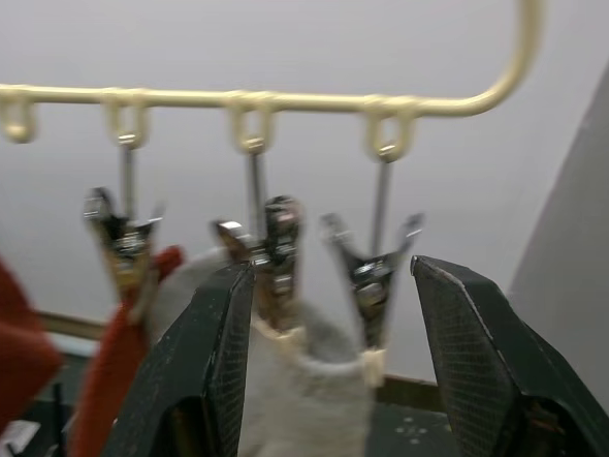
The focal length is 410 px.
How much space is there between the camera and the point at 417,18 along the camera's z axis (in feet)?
1.703

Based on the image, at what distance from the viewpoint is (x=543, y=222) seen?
2.007 feet

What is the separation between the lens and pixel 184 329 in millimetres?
72

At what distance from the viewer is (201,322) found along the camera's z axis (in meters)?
0.072

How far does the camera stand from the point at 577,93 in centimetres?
53.2

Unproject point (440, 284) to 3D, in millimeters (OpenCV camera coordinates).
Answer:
(30, 12, 90)

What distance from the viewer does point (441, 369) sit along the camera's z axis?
8.7 cm

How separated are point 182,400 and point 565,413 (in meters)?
0.055

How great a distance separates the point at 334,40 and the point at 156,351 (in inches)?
21.72

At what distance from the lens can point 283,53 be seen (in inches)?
22.00

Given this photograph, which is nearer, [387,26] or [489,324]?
[489,324]

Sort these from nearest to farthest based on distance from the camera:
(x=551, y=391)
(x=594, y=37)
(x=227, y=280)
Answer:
1. (x=551, y=391)
2. (x=227, y=280)
3. (x=594, y=37)

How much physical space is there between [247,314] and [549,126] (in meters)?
0.605

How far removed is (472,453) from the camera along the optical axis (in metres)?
0.071

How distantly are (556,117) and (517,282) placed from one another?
0.268m

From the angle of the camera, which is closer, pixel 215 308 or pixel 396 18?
pixel 215 308

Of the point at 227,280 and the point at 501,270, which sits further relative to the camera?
the point at 501,270

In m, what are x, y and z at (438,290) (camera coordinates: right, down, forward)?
(0.030, 0.014, 0.091)

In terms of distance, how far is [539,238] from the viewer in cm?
62.0

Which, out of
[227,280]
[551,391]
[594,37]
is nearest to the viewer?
[551,391]

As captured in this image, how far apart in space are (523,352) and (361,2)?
0.552m

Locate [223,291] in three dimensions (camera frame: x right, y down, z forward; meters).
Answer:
(-0.016, 0.012, 0.080)

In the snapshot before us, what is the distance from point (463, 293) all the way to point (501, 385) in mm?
19
